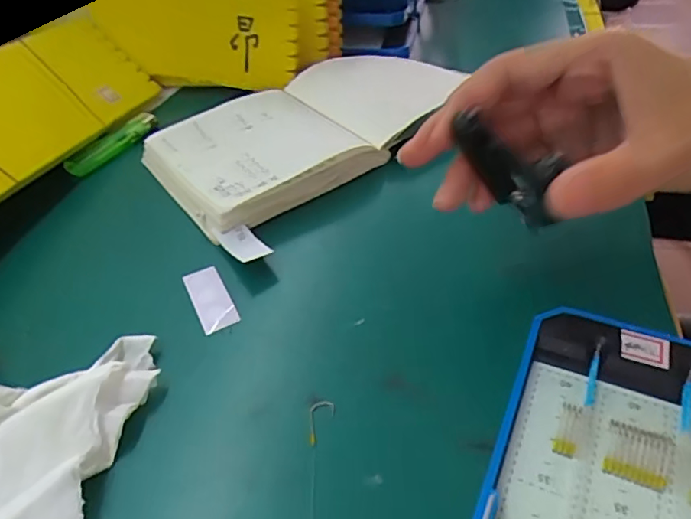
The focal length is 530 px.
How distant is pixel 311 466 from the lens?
208 mm

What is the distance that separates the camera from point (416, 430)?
8.51 inches

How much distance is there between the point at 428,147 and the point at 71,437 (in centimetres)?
18.3

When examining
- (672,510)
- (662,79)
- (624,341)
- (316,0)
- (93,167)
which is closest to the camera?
(672,510)

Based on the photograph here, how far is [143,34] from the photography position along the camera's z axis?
17.37 inches

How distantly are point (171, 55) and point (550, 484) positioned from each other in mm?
428

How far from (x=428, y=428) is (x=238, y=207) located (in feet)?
0.54

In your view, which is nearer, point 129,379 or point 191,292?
point 129,379

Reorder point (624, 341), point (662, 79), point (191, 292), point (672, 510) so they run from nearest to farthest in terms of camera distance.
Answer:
point (672, 510), point (662, 79), point (624, 341), point (191, 292)

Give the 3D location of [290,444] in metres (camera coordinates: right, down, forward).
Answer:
(-0.022, 0.076, 0.216)

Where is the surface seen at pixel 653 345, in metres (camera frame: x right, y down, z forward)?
(0.129, 0.036, 0.221)

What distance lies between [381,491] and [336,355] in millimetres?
69

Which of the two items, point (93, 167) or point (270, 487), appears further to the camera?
point (93, 167)

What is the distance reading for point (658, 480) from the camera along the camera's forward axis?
0.18 metres

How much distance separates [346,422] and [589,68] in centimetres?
17.0

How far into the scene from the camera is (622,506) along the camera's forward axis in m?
0.18

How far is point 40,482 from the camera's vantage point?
0.639ft

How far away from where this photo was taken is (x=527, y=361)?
0.23 meters

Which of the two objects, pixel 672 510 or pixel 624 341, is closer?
pixel 672 510

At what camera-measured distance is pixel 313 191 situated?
0.33 meters

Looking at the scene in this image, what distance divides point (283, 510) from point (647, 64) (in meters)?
0.22

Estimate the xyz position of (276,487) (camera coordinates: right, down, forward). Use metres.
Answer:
(-0.027, 0.089, 0.204)

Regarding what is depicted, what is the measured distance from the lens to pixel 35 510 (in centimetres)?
18.7
